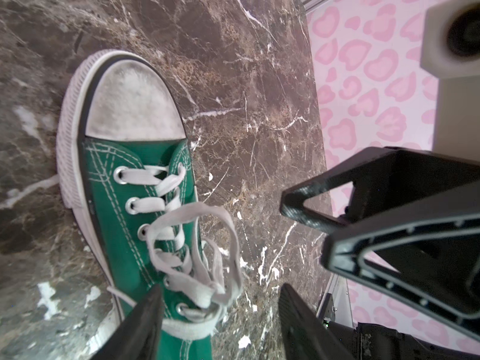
If the wrist turned the camera away from the sneaker, would it be turning left or right? right
Suppose two grippers wait at opposite side edges of the image. Which one, left or right, has the shorter reach to the sneaker? left
